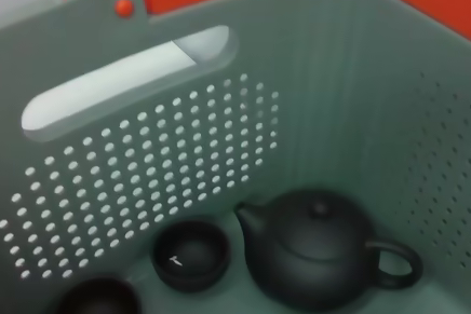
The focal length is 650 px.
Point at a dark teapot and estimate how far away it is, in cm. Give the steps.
Location: (313, 248)
Edges: (317, 191), (344, 303)
Size in pixels = √((344 − 317)² + (303 − 191)²) = 115 px
Physical size ≈ 6.7 cm
Distance = focal length × physical size ÷ size in pixels = 650 × 6.7 ÷ 115 = 37.9 cm
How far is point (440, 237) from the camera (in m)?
0.385
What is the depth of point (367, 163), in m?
0.406
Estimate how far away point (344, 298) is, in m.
0.375
